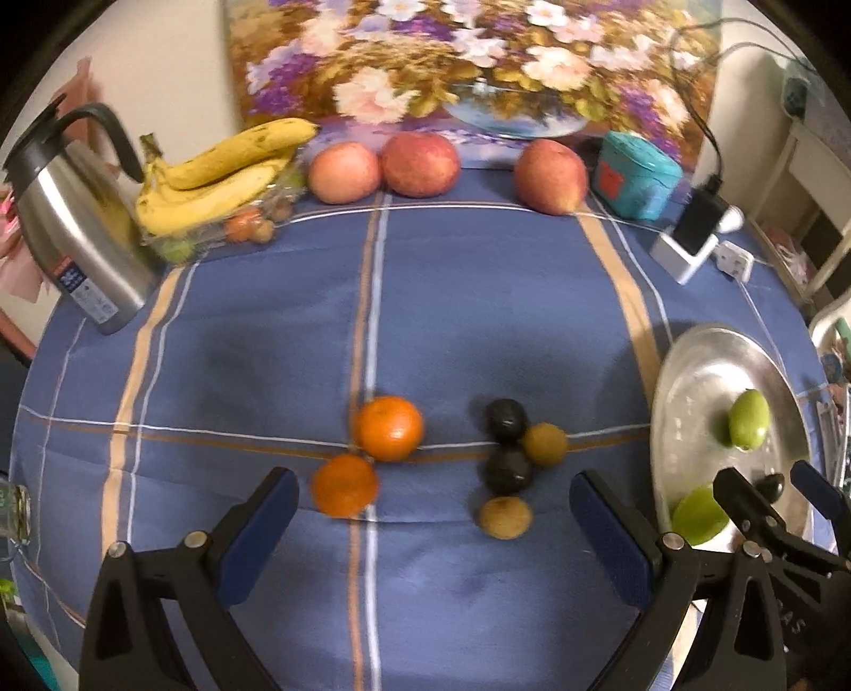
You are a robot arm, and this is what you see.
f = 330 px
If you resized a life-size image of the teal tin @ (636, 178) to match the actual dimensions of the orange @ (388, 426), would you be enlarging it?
No
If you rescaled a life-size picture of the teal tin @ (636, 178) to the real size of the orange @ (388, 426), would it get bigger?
No
